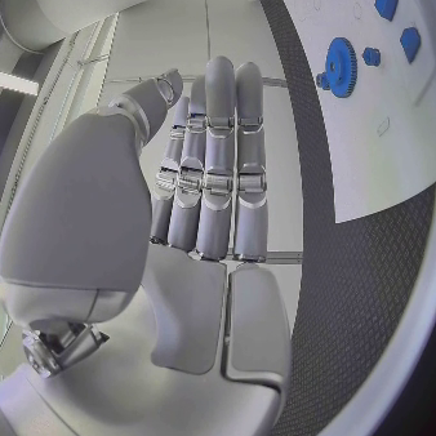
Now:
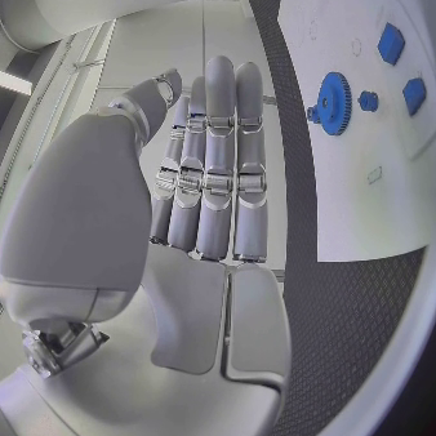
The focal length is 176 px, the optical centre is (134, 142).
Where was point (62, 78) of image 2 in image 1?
[68, 75]
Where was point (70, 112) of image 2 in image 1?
[77, 109]
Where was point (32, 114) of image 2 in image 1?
[40, 113]
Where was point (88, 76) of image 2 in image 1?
[93, 72]
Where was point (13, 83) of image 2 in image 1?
[19, 84]
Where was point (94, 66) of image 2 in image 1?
[99, 62]
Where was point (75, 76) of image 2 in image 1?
[80, 73]
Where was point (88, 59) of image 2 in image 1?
[92, 56]
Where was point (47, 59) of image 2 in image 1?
[51, 59]
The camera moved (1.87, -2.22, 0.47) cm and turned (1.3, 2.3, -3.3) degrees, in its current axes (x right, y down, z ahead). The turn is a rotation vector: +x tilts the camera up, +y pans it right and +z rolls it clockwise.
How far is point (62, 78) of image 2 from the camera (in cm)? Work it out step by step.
Same point in image 1: (68, 75)
Lens distortion: too large to triangulate
Depth by eye ≈ 169.7 cm
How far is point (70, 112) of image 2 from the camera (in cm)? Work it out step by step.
Same point in image 1: (77, 109)
Lens distortion: too large to triangulate
Depth by eye ≈ 164.6 cm
